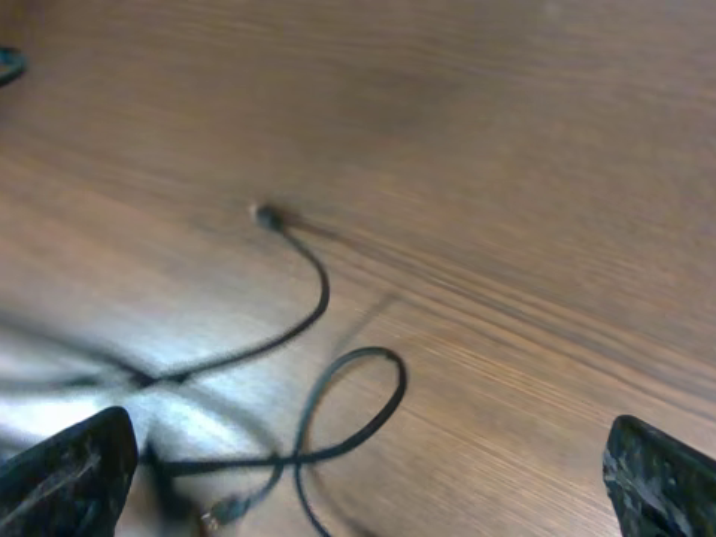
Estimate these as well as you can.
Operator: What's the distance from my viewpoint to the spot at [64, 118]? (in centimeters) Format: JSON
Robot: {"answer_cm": 55.5}
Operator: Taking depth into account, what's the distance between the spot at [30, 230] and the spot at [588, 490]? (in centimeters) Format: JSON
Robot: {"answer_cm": 60.1}
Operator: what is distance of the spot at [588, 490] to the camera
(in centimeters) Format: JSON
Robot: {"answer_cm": 27.9}
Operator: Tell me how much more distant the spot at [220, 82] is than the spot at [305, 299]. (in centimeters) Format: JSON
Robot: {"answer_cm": 7.1}
